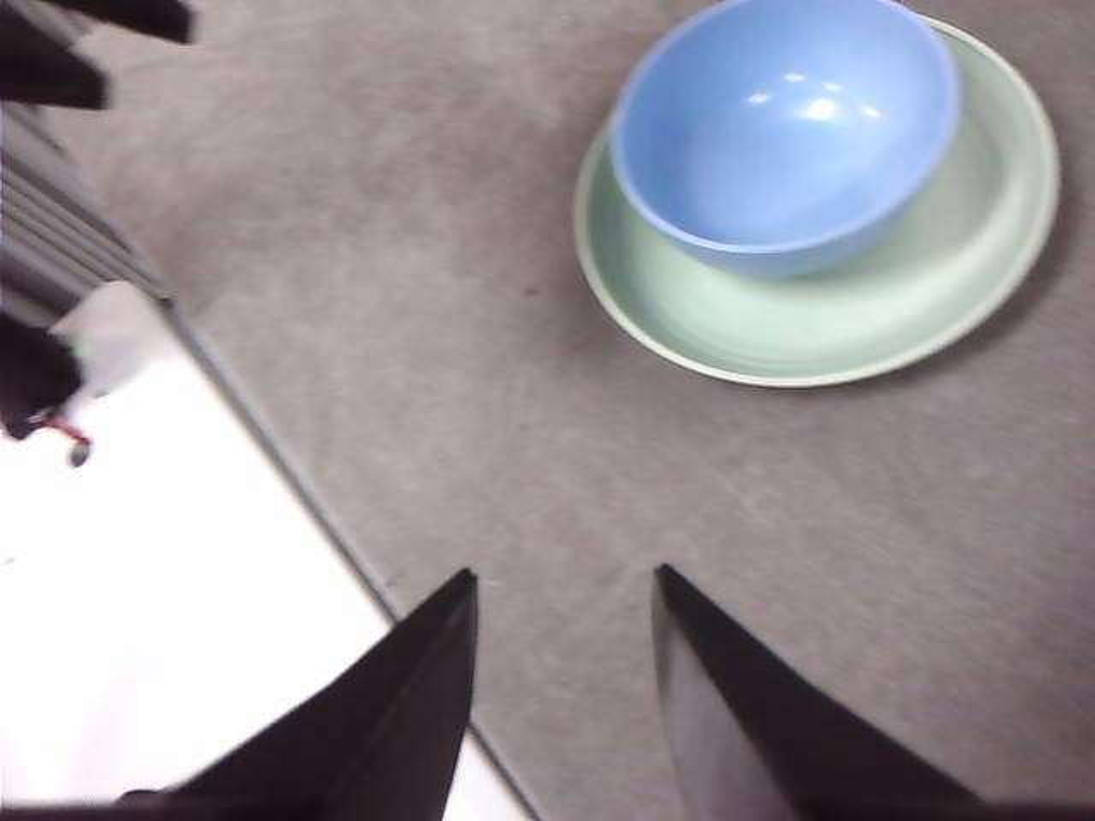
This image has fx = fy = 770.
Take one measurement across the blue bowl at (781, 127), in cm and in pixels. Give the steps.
Real span ≈ 13.4 cm
Edges: (611, 138), (950, 138)
Apparent span = 950 - 611 = 339 px
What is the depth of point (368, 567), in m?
0.367
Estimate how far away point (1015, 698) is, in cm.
26.5
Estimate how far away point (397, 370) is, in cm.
40.6
